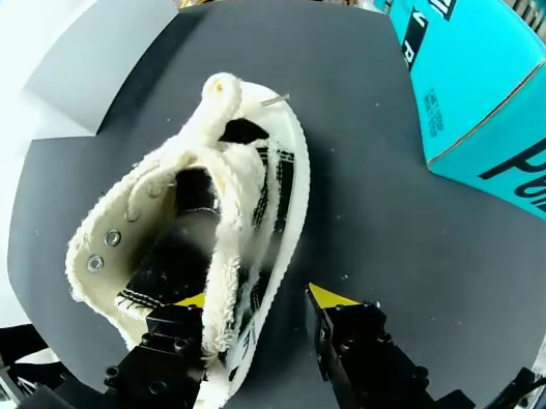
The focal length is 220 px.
The camera's distance to the point at (156, 328) comes out to 6.4 centimeters.
From where the picture was taken, the point at (436, 151) is about 14.1 centimeters away.
Relative to the camera, the point at (281, 370) is deeper than the point at (200, 163) by 4.6 centimeters.
The distance from the camera to the point at (212, 329) is 6.4 centimeters.
The camera sees the point at (87, 155) at a depth of 21.0 centimeters.
The real-world distance between the point at (212, 329) and the point at (87, 155) is approximately 29.2 centimeters.
